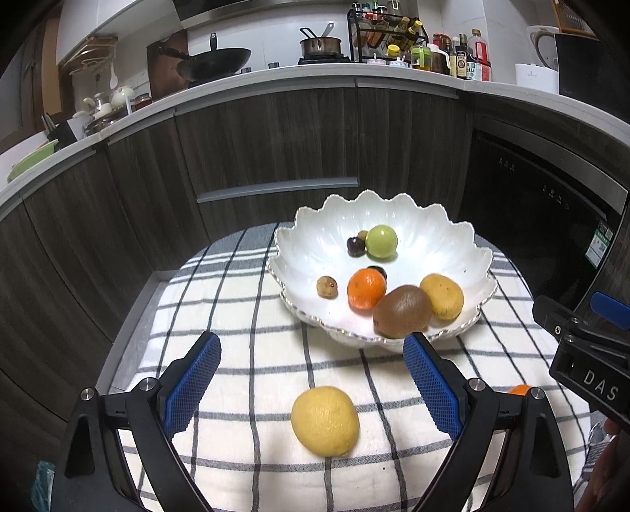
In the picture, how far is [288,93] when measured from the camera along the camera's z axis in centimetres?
61.4

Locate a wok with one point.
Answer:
[220, 61]

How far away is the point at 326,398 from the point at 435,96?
2.811 ft

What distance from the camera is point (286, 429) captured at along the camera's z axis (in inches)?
7.14

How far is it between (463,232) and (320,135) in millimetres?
560

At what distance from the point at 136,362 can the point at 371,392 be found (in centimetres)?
96.6

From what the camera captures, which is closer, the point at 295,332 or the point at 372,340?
the point at 372,340

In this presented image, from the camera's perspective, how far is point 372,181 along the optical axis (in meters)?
0.797

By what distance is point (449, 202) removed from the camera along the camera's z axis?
32.63 inches

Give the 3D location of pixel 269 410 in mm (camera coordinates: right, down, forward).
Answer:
(-44, 148, 198)

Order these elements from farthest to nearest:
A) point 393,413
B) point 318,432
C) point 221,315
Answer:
point 221,315, point 393,413, point 318,432

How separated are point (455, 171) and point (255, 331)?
852 mm

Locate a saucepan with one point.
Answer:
(321, 45)

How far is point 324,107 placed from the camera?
647 mm

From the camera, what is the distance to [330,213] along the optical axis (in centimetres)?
38.6

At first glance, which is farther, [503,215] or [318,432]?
[503,215]

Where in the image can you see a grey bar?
(277,189)

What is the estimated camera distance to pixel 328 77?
0.585 metres

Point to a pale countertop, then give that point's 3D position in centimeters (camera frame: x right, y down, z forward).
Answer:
(315, 75), at (0.2, -52.4, 56.7)

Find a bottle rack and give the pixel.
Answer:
[384,33]

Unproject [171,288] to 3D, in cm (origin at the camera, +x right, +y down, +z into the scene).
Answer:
(-23.3, 5.1, 34.4)

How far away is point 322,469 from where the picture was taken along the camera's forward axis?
148 mm
